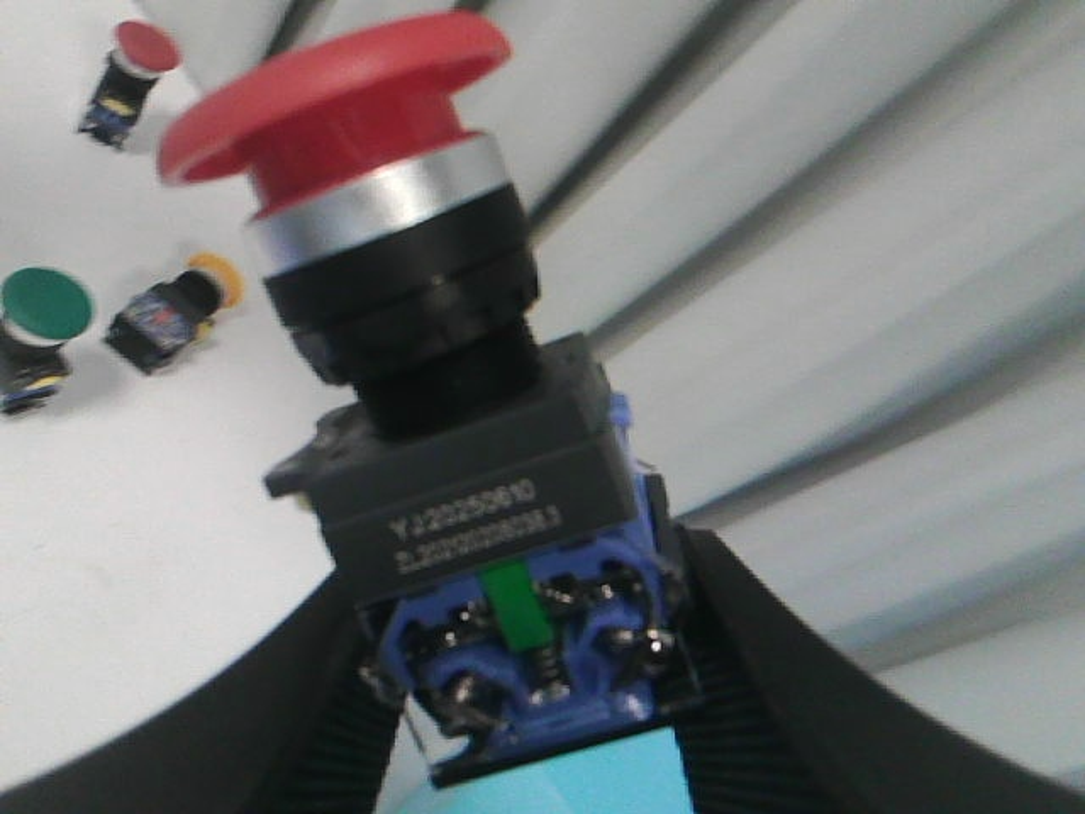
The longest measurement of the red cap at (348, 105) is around 4 cm.
